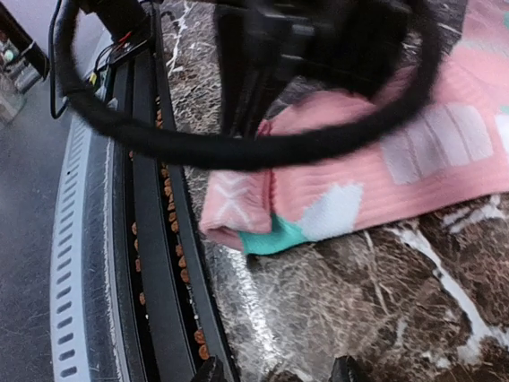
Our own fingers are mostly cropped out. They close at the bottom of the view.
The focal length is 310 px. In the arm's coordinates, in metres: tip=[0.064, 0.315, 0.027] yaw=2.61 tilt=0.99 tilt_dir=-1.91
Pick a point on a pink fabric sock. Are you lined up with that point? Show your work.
Pink fabric sock: pixel (488, 138)
Where the gripper would land if lowered vertically: (295, 372)
Gap right in the image ≈ 0.101 m
Gap up in the image ≈ 0.090 m
Image right, in the arm's axes = (cos(yaw), sin(yaw)) = (cos(2.61), sin(2.61)) = (-0.862, 0.507)
Image up, in the arm's axes = (-sin(yaw), cos(yaw)) = (-0.507, -0.862)
Move = gap right × image right + gap up × image up = 0.101 × (-0.862, 0.507) + 0.090 × (-0.507, -0.862) = (-0.133, -0.026) m
New position = tip + move = (0.064, 0.315) + (-0.133, -0.026) = (-0.069, 0.289) m
Distance to move = √((-0.133)² + (-0.026)²) = 0.136 m
Lined up (within 0.02 m)? 0.136 ≥ 0.02, so no
